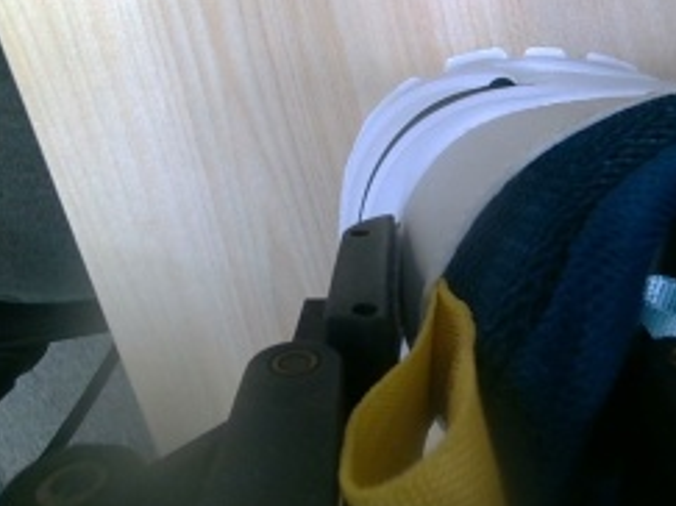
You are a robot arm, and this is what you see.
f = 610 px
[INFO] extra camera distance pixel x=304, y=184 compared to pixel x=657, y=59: 33 mm
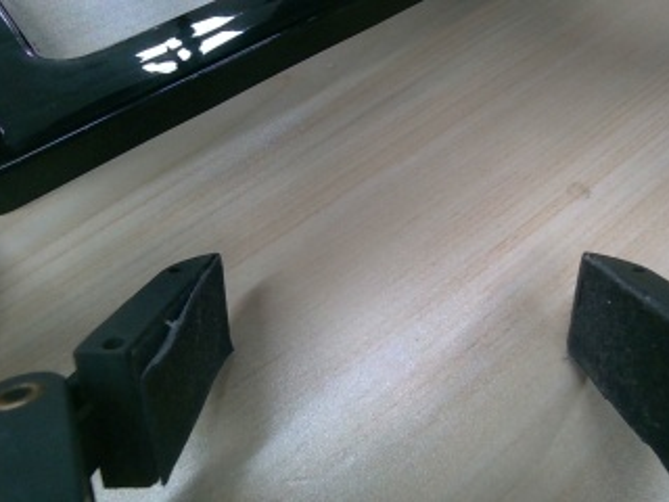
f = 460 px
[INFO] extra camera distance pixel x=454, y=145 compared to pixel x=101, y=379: 70 mm
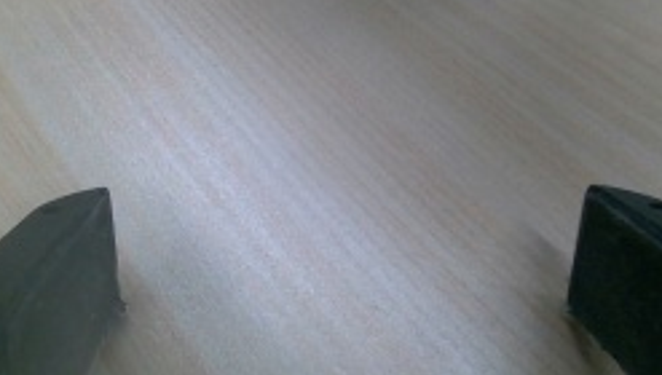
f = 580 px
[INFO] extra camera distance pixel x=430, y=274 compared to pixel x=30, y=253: 38 mm
